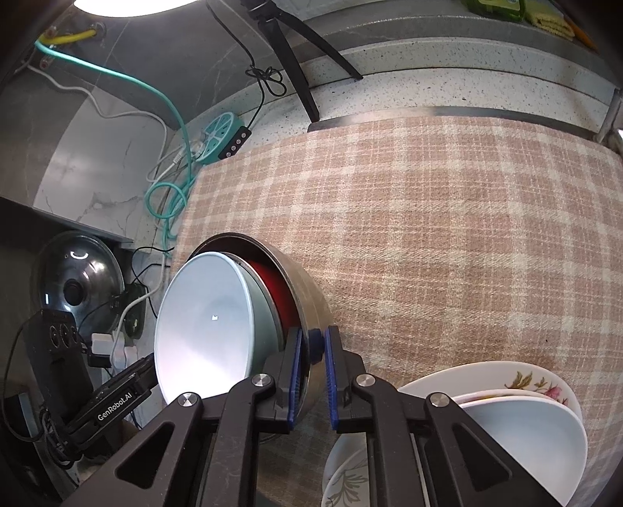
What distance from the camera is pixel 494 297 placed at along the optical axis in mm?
127

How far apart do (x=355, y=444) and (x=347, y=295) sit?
0.363 feet

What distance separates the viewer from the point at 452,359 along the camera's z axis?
13.4cm

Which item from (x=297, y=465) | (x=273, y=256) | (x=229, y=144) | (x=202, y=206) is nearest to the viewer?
(x=273, y=256)

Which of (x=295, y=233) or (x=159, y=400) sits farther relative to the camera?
(x=159, y=400)

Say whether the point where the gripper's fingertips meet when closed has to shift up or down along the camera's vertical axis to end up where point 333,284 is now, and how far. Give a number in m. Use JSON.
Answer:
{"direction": "up", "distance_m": 0.025}

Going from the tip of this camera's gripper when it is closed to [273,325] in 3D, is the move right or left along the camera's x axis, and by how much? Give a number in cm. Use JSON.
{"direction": "left", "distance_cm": 2.1}

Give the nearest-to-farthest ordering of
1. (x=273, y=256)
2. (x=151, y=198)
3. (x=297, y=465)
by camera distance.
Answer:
1. (x=273, y=256)
2. (x=297, y=465)
3. (x=151, y=198)

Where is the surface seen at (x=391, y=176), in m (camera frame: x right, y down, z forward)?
(0.067, -0.078, 0.183)

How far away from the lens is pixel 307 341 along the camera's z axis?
113mm

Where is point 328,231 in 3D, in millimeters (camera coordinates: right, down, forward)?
(14, -33, 202)

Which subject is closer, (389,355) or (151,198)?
(389,355)

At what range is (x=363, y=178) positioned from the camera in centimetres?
19.6

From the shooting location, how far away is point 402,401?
0.071 meters

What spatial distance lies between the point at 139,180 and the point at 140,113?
17.2 centimetres

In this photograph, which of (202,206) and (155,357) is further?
(202,206)

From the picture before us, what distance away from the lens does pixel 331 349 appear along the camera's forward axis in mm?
100

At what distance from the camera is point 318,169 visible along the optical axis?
0.224m

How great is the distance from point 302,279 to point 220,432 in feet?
0.299

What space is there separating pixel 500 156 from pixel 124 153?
2.104ft

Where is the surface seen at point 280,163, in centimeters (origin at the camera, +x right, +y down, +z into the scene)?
(-3.6, -12.1, 25.3)

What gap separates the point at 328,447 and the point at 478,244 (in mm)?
199

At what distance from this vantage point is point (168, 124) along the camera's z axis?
43.4 cm

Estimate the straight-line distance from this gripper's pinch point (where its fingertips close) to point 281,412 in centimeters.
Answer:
6.2

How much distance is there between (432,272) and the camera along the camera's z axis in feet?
0.503

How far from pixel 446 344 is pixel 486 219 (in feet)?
0.308

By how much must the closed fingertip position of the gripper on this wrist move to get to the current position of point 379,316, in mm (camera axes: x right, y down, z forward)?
(47, -4, 36)
